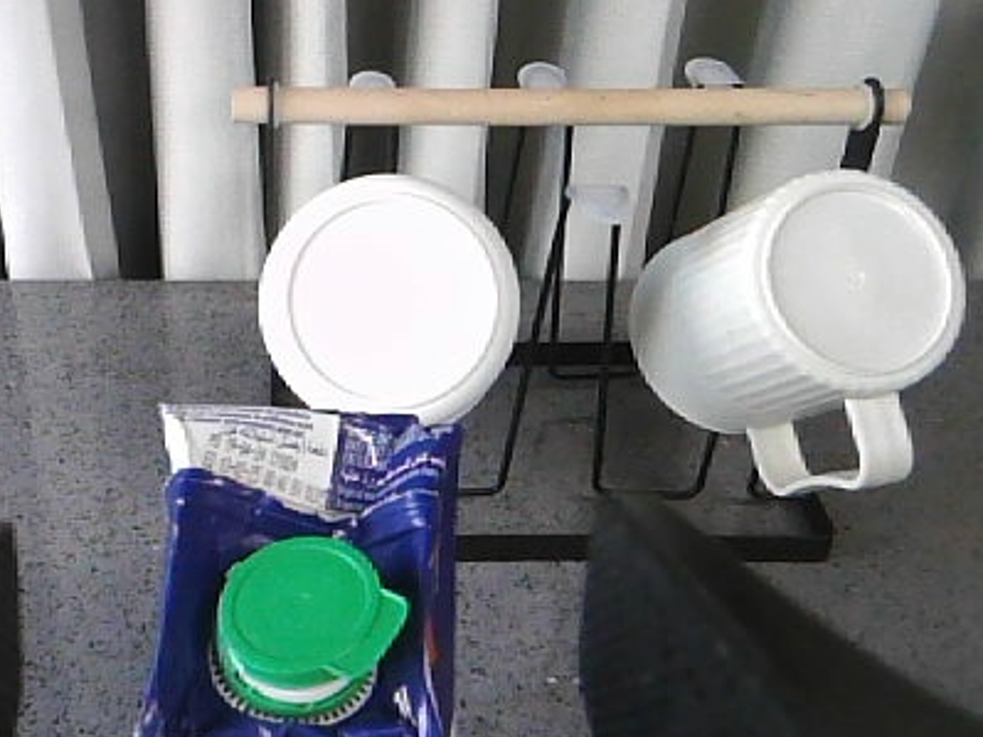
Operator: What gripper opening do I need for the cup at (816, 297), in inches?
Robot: 4.3
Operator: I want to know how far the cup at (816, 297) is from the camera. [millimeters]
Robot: 391
